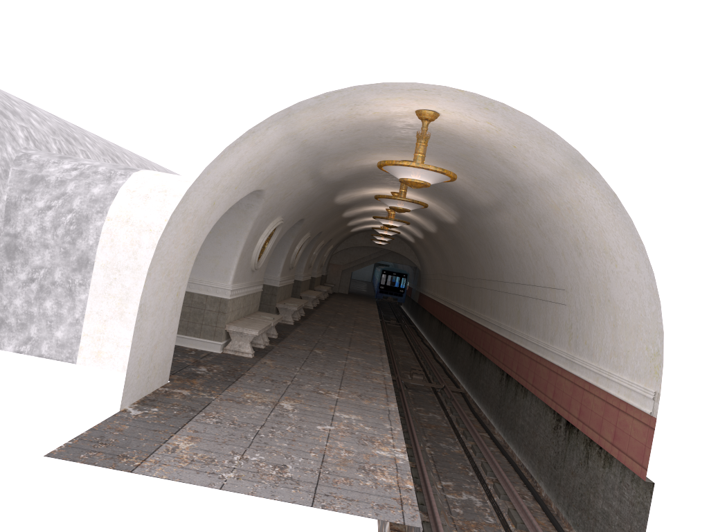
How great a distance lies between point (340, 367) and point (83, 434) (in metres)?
6.39

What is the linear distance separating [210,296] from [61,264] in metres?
3.04

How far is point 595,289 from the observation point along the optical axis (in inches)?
324

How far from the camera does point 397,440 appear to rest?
7347 millimetres

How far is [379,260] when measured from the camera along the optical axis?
37843 mm

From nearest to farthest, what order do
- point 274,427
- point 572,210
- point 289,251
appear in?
point 274,427 → point 572,210 → point 289,251

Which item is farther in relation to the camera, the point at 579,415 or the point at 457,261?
the point at 457,261

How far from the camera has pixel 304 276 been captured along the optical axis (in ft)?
76.8

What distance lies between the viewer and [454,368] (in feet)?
65.5

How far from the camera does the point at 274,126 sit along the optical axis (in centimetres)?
695

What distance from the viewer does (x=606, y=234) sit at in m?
7.27

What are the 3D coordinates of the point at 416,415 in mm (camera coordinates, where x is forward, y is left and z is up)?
(13880, -1401, -3373)

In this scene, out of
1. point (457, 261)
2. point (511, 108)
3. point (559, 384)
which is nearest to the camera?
point (511, 108)

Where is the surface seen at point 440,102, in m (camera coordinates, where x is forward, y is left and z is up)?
(7.13, -1.00, 1.89)

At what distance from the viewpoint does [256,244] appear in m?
11.9

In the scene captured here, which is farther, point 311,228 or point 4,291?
point 311,228

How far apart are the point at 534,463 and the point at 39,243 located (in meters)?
8.41

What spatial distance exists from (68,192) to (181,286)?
2.21m

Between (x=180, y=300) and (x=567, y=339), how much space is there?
5.81m

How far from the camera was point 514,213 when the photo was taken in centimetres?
1044

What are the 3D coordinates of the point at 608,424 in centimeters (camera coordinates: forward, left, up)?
(757, -313, -196)

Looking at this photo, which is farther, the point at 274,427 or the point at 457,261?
the point at 457,261

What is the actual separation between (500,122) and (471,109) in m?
0.38
